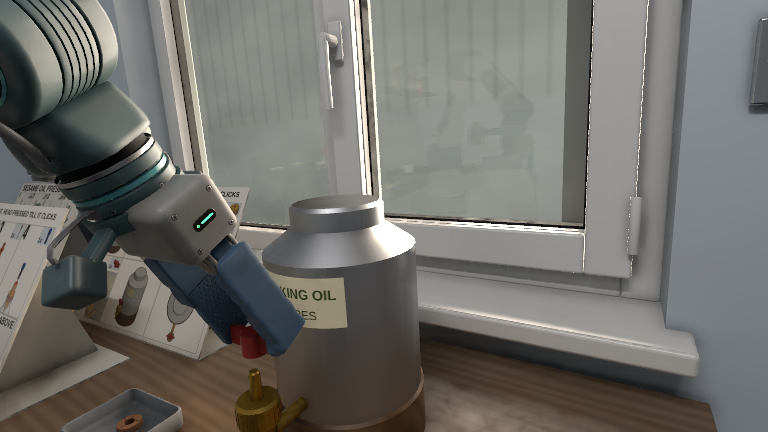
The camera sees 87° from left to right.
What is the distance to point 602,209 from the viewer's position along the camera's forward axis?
22.77 inches

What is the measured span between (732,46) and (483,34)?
6.523ft

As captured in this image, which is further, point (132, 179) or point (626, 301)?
point (626, 301)

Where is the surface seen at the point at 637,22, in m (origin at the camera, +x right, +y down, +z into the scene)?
(0.325, -0.248, 0.516)

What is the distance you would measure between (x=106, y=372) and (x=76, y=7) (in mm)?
615

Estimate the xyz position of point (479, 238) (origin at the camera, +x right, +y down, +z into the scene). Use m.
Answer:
(0.162, 0.038, 0.682)

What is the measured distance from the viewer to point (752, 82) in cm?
42.1

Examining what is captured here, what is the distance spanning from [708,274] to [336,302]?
1.450 feet

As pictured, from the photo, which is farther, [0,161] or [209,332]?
[0,161]

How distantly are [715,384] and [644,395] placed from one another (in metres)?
0.082

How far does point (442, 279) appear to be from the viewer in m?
0.732

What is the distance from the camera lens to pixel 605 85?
54.7cm

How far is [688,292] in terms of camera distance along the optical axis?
0.492m

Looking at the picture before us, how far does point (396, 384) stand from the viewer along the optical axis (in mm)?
416

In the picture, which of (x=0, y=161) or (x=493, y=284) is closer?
(x=493, y=284)

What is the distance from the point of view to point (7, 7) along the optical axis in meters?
0.188

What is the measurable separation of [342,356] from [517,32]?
7.234ft

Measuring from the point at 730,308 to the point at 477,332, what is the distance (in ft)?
0.983

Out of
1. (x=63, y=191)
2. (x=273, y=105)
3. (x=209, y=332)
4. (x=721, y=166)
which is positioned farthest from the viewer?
(x=273, y=105)

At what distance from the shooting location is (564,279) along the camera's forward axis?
0.646 m

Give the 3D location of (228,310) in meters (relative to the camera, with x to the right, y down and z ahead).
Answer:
(-0.137, 0.083, 0.354)

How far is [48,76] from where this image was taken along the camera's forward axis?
204 millimetres

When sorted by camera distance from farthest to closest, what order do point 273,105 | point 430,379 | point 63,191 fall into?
1. point 273,105
2. point 430,379
3. point 63,191
